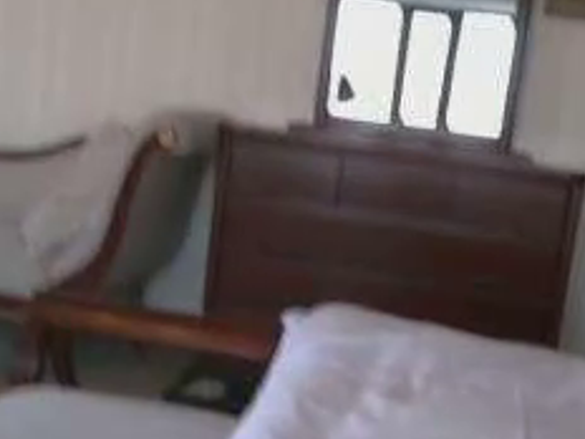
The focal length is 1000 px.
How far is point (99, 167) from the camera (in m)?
3.131
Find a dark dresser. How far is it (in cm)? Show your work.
Location: (417, 230)
Edges: (215, 218), (574, 249)
Size in pixels = sqrt((574 - 215)**2 + (249 - 218)**2) = 360 px
Real size ~ 112.0 cm
Depth = focal length * real size / size in pixels = 1000 * 112.0 / 360 = 311.1 cm
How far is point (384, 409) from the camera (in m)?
1.188
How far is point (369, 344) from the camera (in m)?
1.489
